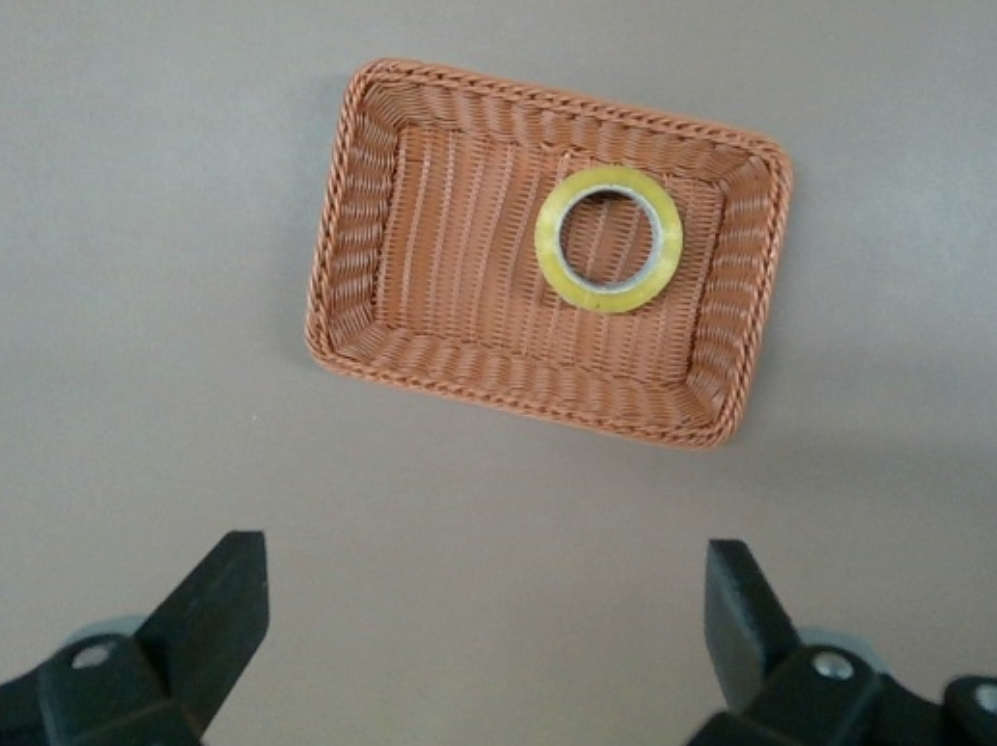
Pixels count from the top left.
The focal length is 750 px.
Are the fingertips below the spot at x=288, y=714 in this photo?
No
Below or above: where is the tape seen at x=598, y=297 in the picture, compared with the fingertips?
Above
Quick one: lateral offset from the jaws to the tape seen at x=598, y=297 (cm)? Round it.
Right 6 cm
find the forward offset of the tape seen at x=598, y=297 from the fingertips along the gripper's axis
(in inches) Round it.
16 in
